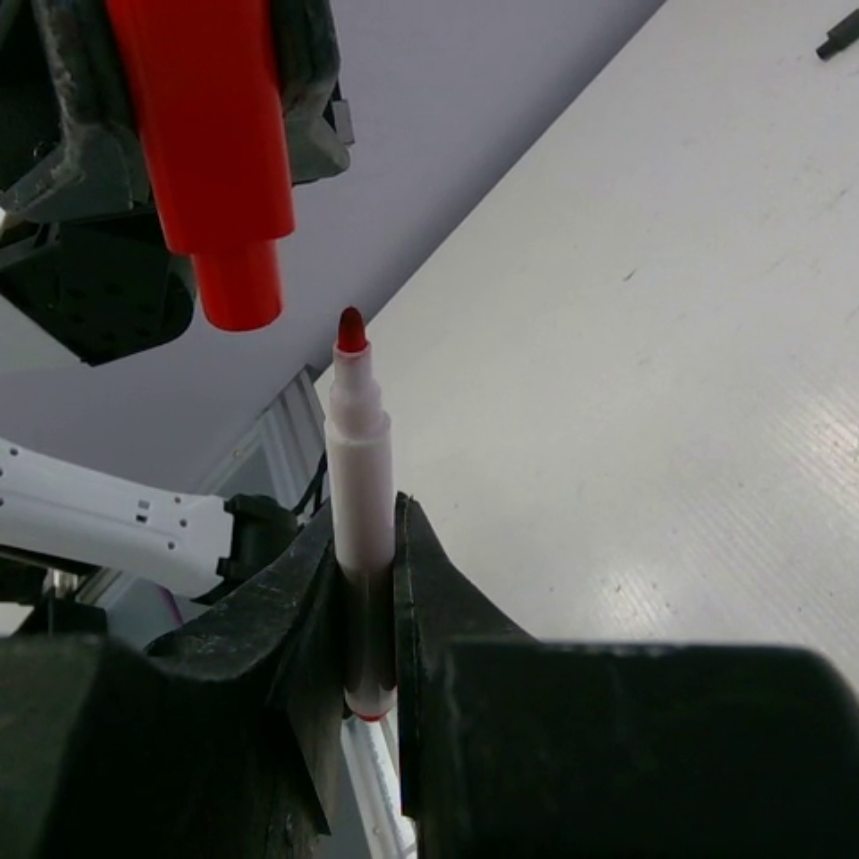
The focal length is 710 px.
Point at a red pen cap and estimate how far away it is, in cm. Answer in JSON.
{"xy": [199, 63], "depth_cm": 6.0}
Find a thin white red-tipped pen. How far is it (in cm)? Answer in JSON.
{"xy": [358, 442], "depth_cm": 9.2}
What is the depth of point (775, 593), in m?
0.387
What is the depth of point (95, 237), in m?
0.225
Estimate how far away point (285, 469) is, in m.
0.762
